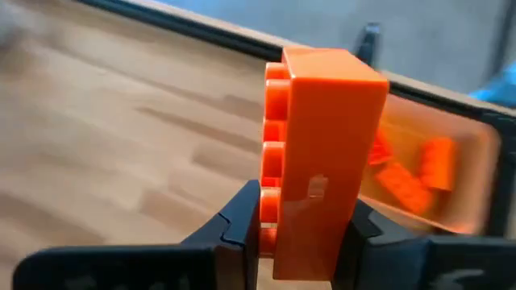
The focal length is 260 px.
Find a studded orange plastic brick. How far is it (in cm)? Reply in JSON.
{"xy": [405, 186], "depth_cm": 32.8}
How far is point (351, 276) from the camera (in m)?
0.068
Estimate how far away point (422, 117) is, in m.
0.323
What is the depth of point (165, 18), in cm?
42.4
